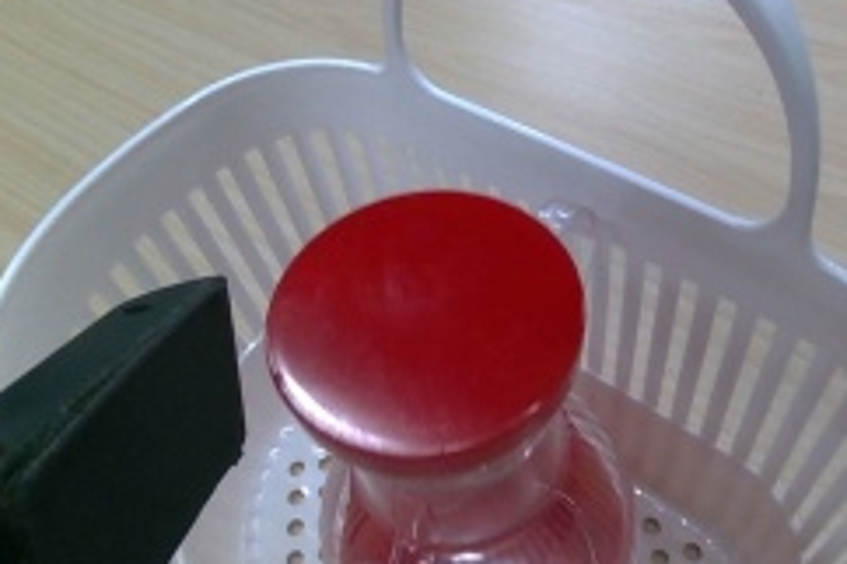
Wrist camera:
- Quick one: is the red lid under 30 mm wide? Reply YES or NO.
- NO
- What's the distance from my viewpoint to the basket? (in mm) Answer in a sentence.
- From the lens, the basket is about 154 mm away.
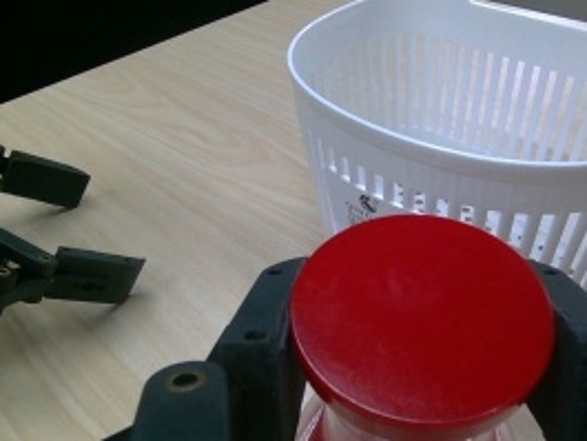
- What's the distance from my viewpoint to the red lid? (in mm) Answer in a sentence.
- From the lens, the red lid is about 73 mm away.
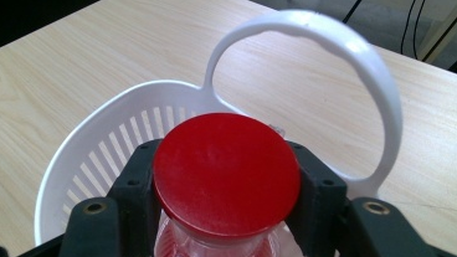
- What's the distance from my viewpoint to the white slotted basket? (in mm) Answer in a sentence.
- From the lens, the white slotted basket is about 165 mm away.
